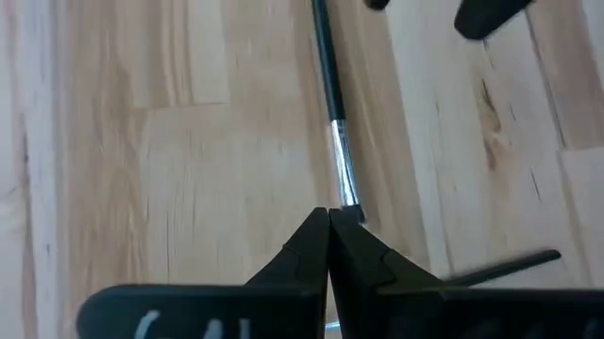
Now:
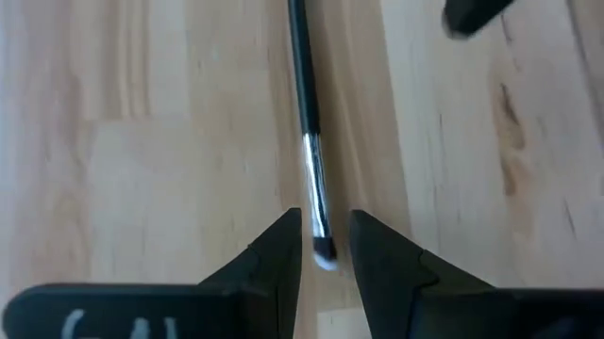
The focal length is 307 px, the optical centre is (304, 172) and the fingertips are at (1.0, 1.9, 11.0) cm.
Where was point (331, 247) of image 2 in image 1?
[360, 213]
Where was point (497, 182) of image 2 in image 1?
[482, 158]
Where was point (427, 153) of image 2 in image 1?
[428, 134]
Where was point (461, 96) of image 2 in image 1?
[451, 87]
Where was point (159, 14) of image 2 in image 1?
[199, 14]
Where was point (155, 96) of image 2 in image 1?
[198, 87]
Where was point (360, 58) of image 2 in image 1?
[372, 55]
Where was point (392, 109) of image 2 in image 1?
[399, 98]
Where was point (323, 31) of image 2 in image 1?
[341, 31]
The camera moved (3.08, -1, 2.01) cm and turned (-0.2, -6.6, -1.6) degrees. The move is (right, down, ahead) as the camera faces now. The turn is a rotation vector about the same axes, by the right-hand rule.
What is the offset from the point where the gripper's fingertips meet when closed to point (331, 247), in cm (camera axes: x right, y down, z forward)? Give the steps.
Same point in image 1: (360, 213)
Lens distortion: small
Without the rotation = (360, 213) rotated by (0.2, 6.6, 1.6) degrees = (396, 215)
Shift in x = 396 - 331 = 65 px
Pixels from centre = 396 - 304 = 92 px
Depth = (focal length * move right - pixels from centre * move ahead) / shift = (307 * 3.08 - 92 * 2.01) / 65 = (945.56 - 184.92) / 65 = 760.64 / 65 = 11.7 cm
Right of the camera = (x - centre x) * depth / focal length = (331 - 304) * 11.7 / 307 = 1.0 cm
Down from the camera = (y - centre y) * depth / focal length = (247 - 172) * 11.7 / 307 = 2.9 cm
Offset = (right, down, depth) - fingertips = (1.0, 2.9, 11.7) - (1.0, 1.9, 11.0) = (0.0, 1.0, 0.7) cm
Between the fingers? maybe
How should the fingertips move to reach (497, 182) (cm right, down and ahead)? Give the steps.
Same point in image 1: (482, 158)
Lens distortion: small
Without the rotation = (482, 158) rotated by (0.2, 6.6, 1.6) degrees = (533, 162)
Shift in x = 533 - 497 = 36 px
Pixels from centre = 533 - 304 = 229 px
Depth = (focal length * move right - pixels from centre * move ahead) / shift = (307 * 3.08 - 229 * 2.01) / 36 = (945.56 - 460.29) / 36 = 485.27 / 36 = 13.5 cm
Right of the camera = (x - centre x) * depth / focal length = (497 - 304) * 13.5 / 307 = 8.5 cm
Down from the camera = (y - centre y) * depth / focal length = (182 - 172) * 13.5 / 307 = 0.4 cm
Offset = (right, down, depth) - fingertips = (8.5, 0.4, 13.5) - (1.0, 1.9, 11.0) = (7.5, -1.5, 2.5) cm
Between the fingers? no
